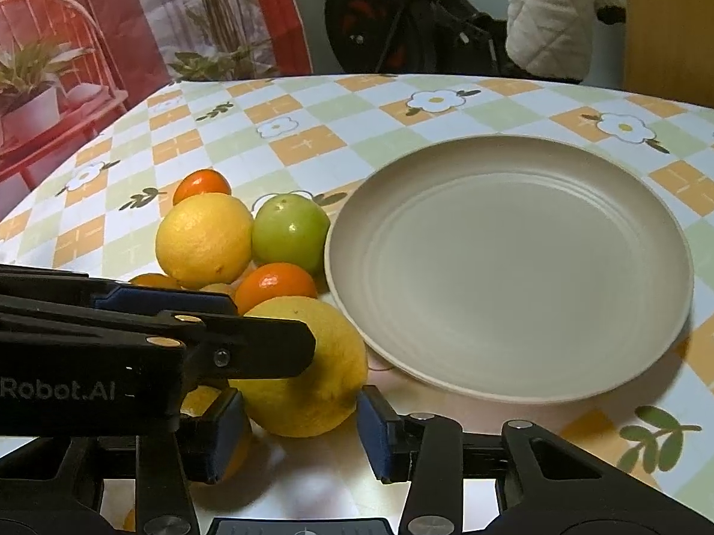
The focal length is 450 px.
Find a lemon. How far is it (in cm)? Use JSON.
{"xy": [202, 244], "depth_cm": 23.6}
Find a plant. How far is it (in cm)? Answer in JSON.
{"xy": [21, 73], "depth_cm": 74.2}
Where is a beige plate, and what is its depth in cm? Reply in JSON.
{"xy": [502, 268], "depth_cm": 21.8}
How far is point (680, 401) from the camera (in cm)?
14.1
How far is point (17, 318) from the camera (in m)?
0.077
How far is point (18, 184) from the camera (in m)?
0.860
